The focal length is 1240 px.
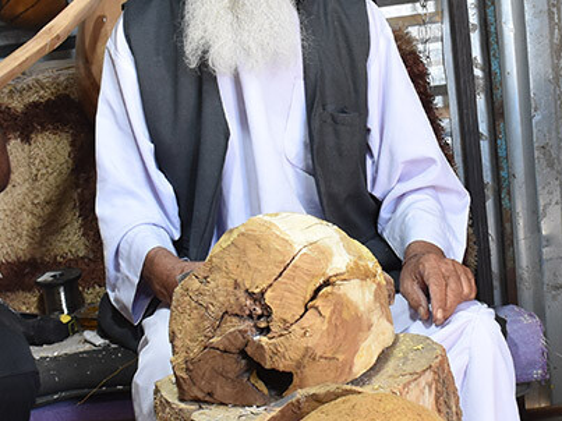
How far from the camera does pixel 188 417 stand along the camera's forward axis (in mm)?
2005

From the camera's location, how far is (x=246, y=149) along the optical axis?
128 inches

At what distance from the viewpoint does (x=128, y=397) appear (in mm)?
3148

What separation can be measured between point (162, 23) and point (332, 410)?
1873mm

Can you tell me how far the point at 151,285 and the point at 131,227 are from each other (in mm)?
179

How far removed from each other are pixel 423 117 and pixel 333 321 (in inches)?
51.9

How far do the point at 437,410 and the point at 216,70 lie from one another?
131cm

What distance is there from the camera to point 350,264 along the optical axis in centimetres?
206

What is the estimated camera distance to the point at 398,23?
4327 millimetres

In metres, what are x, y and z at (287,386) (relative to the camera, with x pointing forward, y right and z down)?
(2.11, 0.01, 0.30)

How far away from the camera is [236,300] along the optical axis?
79.5 inches

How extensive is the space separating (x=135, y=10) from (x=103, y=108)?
28cm

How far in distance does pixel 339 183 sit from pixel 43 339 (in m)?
0.94

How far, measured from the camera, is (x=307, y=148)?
10.6 feet

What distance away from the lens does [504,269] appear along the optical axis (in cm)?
441

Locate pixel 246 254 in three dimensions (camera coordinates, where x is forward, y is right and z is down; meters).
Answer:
(2.02, -0.05, 0.07)

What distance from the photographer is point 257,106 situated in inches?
126

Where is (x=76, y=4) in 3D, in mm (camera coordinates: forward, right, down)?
(2937, -475, -481)
